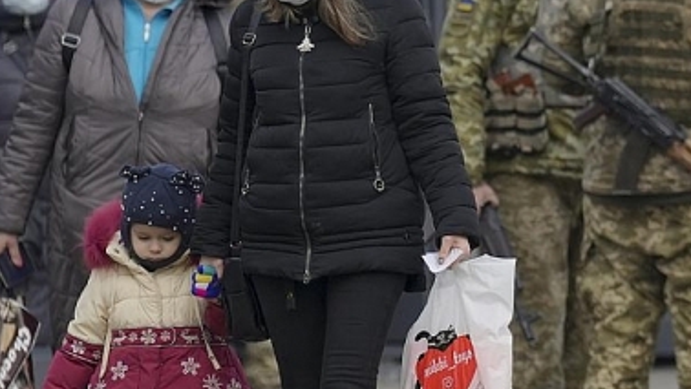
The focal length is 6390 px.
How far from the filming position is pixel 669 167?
63.2ft

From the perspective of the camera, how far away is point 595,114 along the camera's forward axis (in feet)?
63.8

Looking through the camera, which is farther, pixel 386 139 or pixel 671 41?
pixel 671 41

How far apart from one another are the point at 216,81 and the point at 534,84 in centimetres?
191

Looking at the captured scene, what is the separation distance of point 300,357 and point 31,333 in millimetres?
2575

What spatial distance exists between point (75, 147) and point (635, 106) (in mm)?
1721

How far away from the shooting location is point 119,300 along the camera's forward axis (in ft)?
51.0

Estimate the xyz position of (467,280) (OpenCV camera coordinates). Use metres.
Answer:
(0.30, 0.21, 15.87)

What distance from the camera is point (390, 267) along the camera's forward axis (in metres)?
15.5

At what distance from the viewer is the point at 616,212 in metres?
19.5

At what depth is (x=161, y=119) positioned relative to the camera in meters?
18.6

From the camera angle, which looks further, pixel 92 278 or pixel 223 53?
pixel 223 53

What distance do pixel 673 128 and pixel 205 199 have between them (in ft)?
11.3

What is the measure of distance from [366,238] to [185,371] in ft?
1.79

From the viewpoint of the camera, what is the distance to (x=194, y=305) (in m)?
15.6

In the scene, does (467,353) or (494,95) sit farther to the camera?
(494,95)

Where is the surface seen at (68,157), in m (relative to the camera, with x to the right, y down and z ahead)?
(-0.81, -0.11, 18.78)

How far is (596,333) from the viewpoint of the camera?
19749mm

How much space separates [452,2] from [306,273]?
4.99 meters

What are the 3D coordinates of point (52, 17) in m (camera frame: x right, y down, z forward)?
(-0.87, -0.52, 18.89)

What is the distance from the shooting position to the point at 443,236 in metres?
15.5
